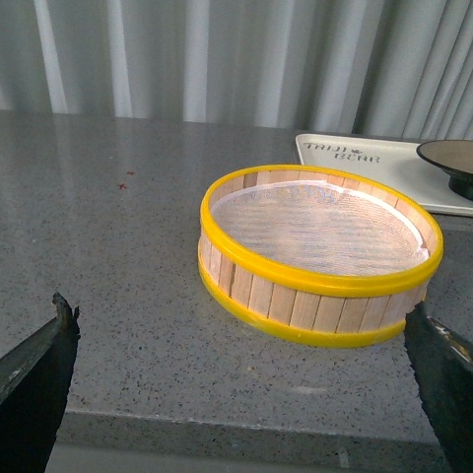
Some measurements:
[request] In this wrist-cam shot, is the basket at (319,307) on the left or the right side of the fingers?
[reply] That's right.
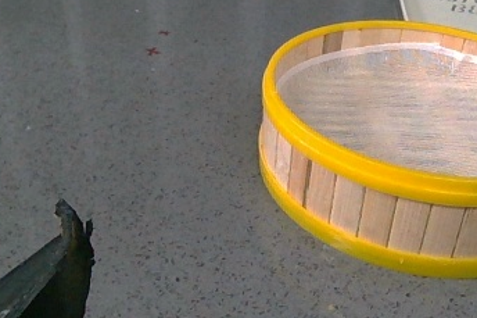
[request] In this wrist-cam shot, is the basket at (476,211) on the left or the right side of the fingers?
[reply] That's right.
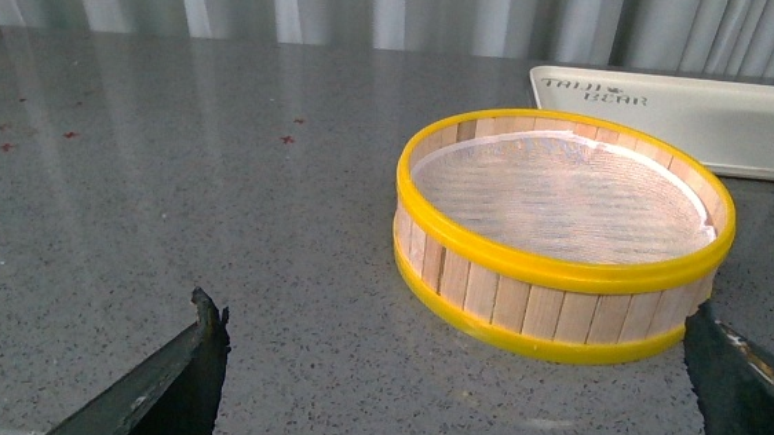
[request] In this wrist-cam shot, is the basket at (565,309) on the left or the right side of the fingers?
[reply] That's right.
